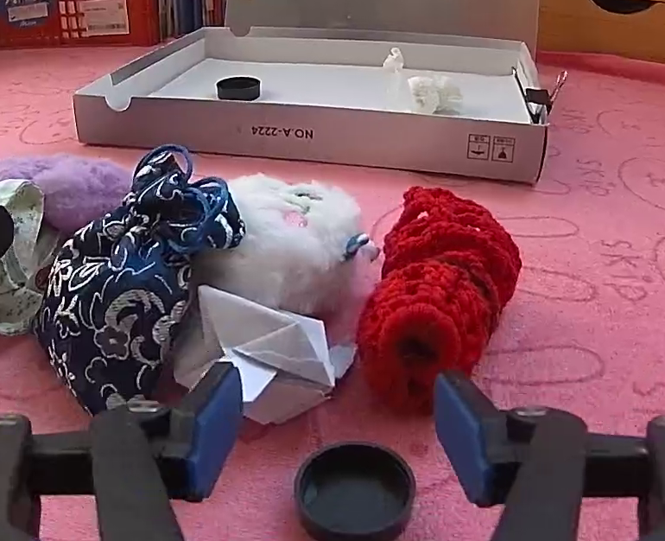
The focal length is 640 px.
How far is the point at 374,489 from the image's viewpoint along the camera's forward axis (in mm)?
178

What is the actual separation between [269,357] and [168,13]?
0.593 metres

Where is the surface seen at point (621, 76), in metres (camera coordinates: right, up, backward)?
(0.283, 0.186, -0.563)

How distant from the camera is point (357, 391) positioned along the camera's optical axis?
0.710ft

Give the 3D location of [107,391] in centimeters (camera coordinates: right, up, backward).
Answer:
(-7.1, -3.9, -19.4)

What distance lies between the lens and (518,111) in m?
0.444

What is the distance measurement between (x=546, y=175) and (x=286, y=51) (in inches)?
11.67

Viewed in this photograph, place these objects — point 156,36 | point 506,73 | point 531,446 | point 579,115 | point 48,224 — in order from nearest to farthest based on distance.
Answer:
point 531,446
point 48,224
point 579,115
point 506,73
point 156,36

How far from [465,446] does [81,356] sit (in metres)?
0.138

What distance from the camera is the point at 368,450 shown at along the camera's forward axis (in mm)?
182

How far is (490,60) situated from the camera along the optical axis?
52.8 centimetres

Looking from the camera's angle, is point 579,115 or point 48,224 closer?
point 48,224

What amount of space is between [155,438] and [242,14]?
0.601 meters

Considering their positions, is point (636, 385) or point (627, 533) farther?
point (636, 385)

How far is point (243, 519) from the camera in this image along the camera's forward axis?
0.173 metres

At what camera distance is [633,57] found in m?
0.567

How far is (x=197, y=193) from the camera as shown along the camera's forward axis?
209 mm

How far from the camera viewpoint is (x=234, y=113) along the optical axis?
14.57 inches

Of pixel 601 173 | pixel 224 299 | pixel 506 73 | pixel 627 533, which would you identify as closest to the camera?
pixel 627 533

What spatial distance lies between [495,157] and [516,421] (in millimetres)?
275

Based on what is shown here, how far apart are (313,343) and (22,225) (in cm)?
13.5

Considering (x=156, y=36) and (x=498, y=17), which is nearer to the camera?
(x=498, y=17)

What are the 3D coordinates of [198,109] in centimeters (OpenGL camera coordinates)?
(-8.1, 9.6, -37.3)
